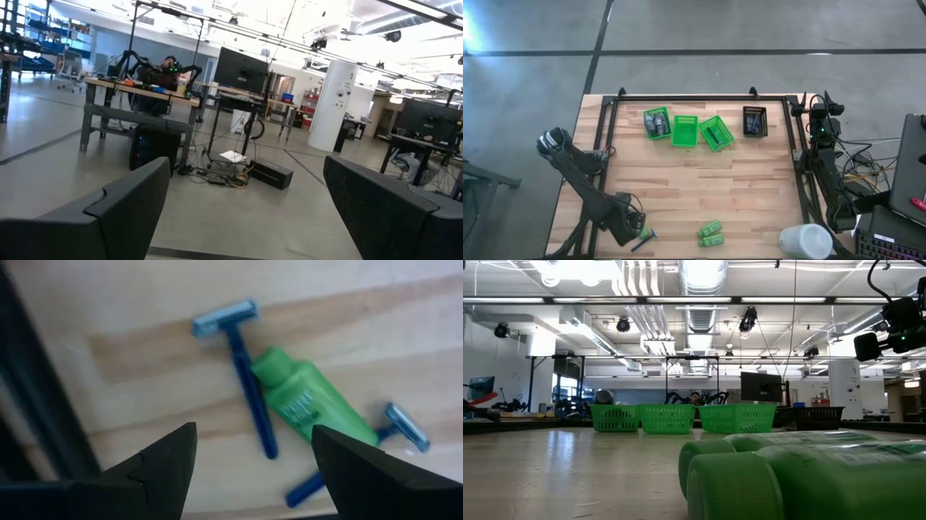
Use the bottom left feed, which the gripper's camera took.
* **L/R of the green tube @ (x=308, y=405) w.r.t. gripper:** right
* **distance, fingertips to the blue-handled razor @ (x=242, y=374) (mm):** 61
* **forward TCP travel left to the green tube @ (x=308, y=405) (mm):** 45
